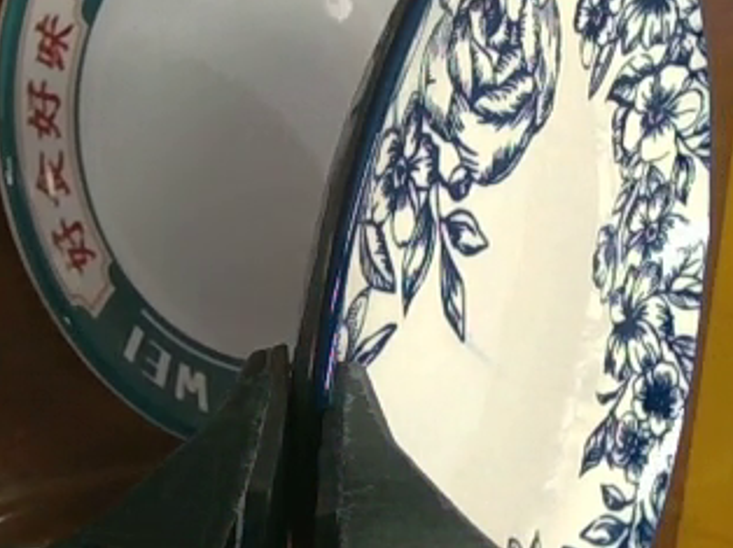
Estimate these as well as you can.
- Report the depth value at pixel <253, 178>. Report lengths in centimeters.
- 27.2 centimeters
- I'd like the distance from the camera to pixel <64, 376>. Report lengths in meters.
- 0.272 meters
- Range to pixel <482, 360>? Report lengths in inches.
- 8.0 inches
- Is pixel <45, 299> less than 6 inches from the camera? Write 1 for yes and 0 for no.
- 0
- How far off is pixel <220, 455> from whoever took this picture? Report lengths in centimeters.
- 10.0 centimeters
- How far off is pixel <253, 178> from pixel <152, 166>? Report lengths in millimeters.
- 32 millimeters
